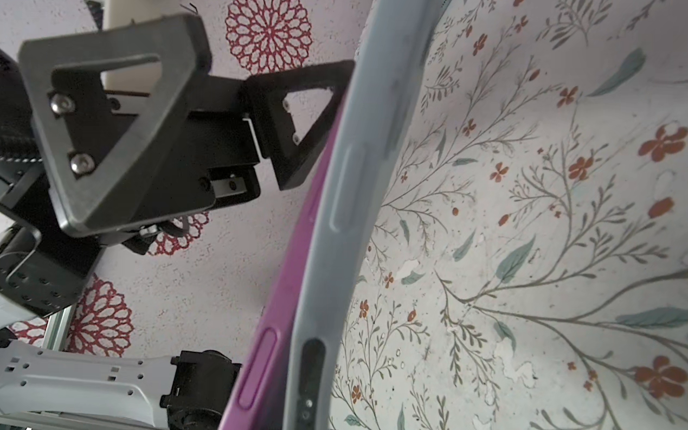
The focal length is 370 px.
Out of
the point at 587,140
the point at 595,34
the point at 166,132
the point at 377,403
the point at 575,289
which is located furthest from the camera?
the point at 377,403

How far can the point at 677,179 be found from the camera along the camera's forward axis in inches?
6.76

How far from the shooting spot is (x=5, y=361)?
348 millimetres

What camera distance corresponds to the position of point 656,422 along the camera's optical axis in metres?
0.146

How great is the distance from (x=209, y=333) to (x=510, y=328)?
654mm

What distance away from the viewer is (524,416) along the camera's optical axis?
0.620ft

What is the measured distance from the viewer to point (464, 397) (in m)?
0.225

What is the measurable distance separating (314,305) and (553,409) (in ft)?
0.544

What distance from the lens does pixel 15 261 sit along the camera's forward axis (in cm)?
22.4

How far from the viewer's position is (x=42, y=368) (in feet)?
1.156

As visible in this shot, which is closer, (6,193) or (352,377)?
(6,193)

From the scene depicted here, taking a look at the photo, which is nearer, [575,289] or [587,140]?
[575,289]

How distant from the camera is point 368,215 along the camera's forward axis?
7.3cm

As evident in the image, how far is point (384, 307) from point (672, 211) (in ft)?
0.703

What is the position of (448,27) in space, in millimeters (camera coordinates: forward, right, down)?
(409, 105, -181)

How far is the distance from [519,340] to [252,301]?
24.60 inches

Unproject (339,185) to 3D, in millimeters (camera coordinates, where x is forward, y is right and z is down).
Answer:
(73, -1, -5)

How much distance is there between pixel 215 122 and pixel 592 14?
233mm

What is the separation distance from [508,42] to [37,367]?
542 millimetres

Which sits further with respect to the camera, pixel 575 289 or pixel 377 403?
pixel 377 403

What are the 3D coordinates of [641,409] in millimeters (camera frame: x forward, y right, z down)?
(151, 115, 72)

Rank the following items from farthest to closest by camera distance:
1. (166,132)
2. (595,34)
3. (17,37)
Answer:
(17,37)
(595,34)
(166,132)

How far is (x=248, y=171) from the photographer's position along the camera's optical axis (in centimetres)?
22.8
